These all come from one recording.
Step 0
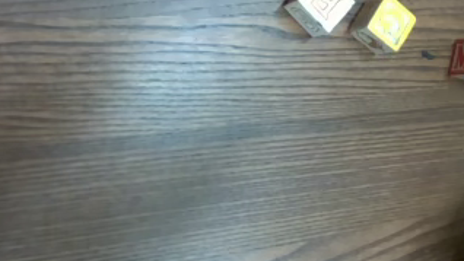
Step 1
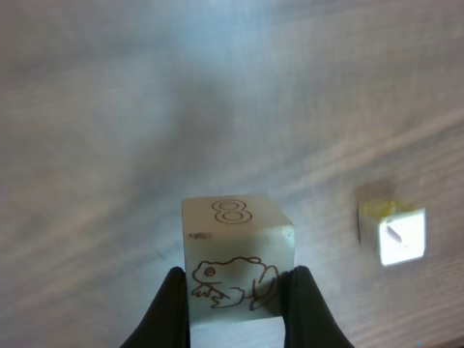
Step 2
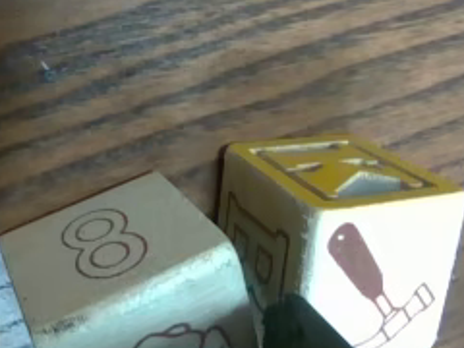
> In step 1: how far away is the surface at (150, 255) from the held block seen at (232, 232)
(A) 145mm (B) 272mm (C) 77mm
(A) 145mm
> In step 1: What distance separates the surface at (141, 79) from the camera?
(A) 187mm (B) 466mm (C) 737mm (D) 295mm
(A) 187mm
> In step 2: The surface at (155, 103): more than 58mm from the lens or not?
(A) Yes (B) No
(A) Yes
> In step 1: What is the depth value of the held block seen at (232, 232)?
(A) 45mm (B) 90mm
(B) 90mm
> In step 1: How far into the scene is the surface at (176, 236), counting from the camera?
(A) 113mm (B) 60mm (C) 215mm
(C) 215mm
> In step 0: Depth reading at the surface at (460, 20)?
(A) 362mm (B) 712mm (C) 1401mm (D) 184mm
(A) 362mm
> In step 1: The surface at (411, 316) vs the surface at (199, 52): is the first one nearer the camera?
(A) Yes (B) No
(B) No
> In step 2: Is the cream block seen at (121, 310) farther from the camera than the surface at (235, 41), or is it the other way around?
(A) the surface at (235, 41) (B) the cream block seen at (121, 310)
(A) the surface at (235, 41)
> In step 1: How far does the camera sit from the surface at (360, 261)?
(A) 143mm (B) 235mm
(B) 235mm
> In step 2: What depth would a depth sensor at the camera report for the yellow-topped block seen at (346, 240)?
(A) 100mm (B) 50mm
(A) 100mm
